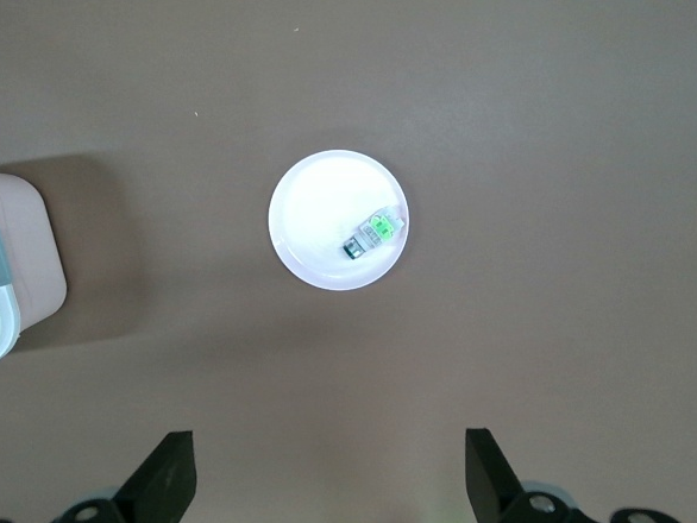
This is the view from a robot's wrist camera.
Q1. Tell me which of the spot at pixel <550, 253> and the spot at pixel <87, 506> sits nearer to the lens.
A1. The spot at pixel <87, 506>.

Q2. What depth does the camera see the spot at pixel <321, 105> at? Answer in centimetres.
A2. The spot at pixel <321, 105> sits about 59.9 cm away.

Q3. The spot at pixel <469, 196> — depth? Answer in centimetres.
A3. Somewhere near 61.0 cm.

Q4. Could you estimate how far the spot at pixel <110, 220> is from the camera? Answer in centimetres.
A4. That's 63.3 cm.

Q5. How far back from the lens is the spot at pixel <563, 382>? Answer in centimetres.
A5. It's 64.7 cm away.

